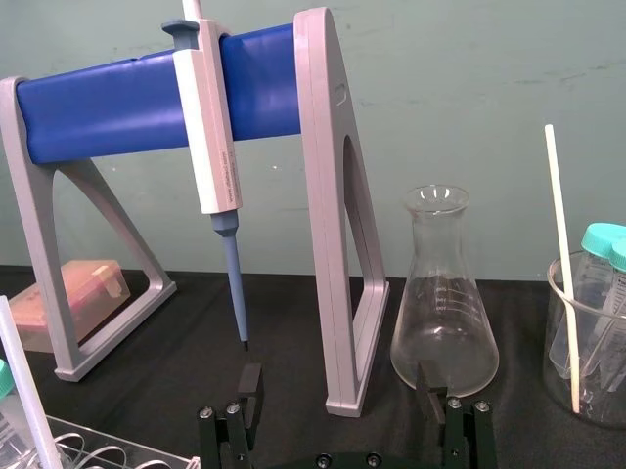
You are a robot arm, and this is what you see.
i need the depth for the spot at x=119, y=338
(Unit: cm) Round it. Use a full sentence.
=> The spot at x=119, y=338 is at a depth of 42 centimetres.
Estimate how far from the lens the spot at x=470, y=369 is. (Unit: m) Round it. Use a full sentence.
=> Measured from the camera, the spot at x=470, y=369 is 0.27 metres away.
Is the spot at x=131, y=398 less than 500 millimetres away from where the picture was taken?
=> Yep.
